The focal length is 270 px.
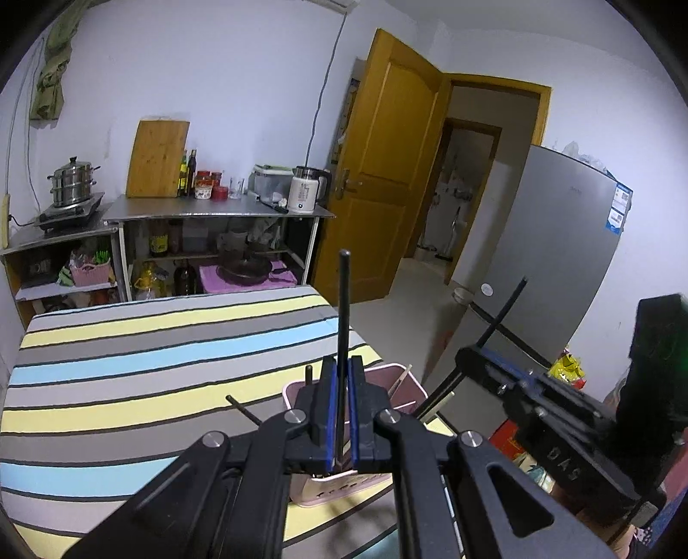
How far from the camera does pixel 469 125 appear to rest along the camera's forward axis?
2.297 metres

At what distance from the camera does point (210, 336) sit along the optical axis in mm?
443

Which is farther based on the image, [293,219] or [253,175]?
[293,219]

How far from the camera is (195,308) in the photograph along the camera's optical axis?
0.496 metres

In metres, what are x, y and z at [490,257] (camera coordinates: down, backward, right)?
(-0.382, -2.436, 1.574)

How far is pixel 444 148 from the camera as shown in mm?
2780

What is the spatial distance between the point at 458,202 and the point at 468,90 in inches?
68.34

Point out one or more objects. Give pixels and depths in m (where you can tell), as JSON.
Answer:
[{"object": "pink holder", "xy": [400, 379]}, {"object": "striped cloth", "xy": [129, 374], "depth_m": 0.308}, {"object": "black stick", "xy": [503, 314]}]

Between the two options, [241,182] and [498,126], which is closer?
[241,182]

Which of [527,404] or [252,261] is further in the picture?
[252,261]

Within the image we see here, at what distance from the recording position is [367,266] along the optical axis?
1909 mm

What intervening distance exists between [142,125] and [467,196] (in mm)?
3868

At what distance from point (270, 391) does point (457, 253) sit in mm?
2857

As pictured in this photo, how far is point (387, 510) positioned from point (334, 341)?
337 millimetres

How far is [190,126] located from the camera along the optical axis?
3.428 feet

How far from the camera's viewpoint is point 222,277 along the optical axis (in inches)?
51.68

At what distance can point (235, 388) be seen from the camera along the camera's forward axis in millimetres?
363

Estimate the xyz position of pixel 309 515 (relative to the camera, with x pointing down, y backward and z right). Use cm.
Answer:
(25.6, -22.5, -3.5)
